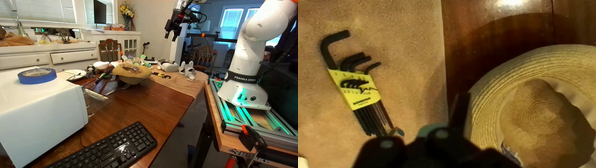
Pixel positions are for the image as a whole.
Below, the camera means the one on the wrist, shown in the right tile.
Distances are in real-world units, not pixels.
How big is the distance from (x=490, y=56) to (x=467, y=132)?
38.6cm

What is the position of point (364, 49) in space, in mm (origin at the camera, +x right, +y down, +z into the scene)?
(-121, -52, 487)

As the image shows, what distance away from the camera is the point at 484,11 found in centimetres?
48.0

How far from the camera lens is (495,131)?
0.475 meters

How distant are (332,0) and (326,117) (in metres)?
0.190

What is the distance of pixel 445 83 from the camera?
0.530 meters

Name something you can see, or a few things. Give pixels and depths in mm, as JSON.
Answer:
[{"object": "yellow holder", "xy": [356, 88], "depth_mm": 495}, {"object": "upturned straw hat", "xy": [547, 116], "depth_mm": 555}]

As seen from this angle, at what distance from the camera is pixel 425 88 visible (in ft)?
1.733

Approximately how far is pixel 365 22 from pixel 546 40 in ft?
0.956

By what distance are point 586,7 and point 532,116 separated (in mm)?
219

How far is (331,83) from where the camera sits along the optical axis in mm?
504

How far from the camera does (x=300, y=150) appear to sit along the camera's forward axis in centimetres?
55.0

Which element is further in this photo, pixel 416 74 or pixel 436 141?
pixel 416 74

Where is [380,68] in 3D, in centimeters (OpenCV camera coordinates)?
(-10.1, -2.5, 50.3)

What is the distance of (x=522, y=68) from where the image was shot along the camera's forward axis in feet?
1.344

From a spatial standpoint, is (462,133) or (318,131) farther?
(318,131)

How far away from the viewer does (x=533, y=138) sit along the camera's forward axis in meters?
0.587

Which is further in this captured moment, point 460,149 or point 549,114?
point 549,114
